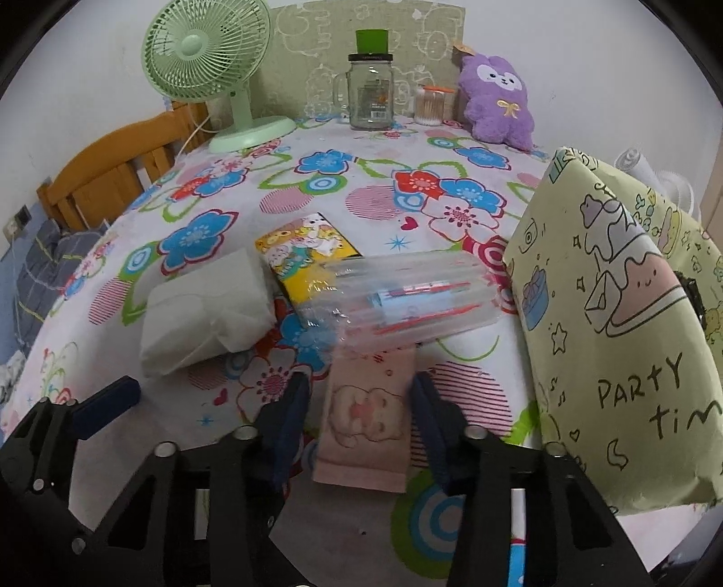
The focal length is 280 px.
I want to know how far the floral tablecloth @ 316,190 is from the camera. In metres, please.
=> 0.257
